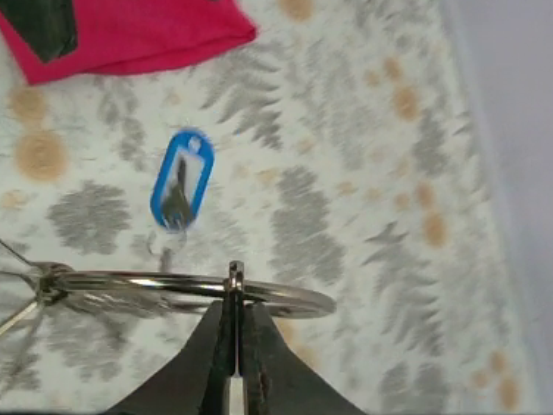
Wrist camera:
What distance separates the point at [325, 81] from the camera?
60.4 centimetres
Which is nearest the camera out of the point at [350, 233] and the point at [194, 409]?
The point at [194, 409]
Which lies at the greater depth: the point at [443, 165] or the point at [268, 193]?
The point at [443, 165]
Is the point at [269, 94] nearer the camera than the point at [55, 222], or is it the reverse?
The point at [55, 222]
What is the distance between the point at [350, 233] and the point at [194, 409], measured point to point?
51.7 centimetres
